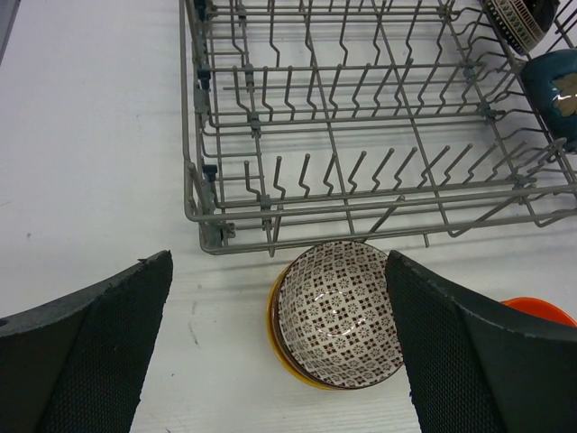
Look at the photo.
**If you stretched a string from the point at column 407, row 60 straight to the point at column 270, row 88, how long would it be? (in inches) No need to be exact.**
8 inches

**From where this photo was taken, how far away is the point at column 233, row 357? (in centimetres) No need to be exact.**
35 centimetres

